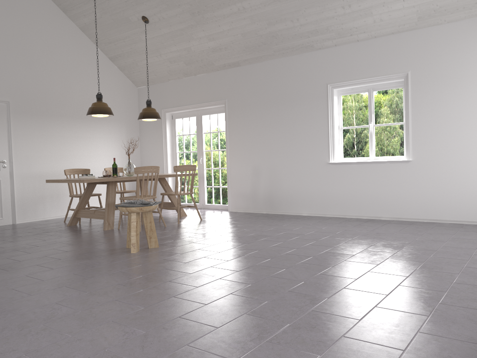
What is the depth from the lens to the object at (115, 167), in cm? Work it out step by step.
Edge pixels: (114, 157), (114, 176)
Physical size across the line of sight ≈ 29.9 cm
Size in the image = 176 - 157 = 19 px
Focal length ≈ 410 px
Depth = focal length * physical size / size in the image = 410 * 29.9 / 19 = 645.2 cm
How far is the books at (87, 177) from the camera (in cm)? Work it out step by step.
Edge pixels: (78, 177), (95, 176)
Physical size across the line of sight ≈ 25.8 cm
Size in the image = sqrt((95 - 78)^2 + (177 - 176)^2) = 17 px
Depth = focal length * physical size / size in the image = 410 * 25.8 / 17 = 622.2 cm
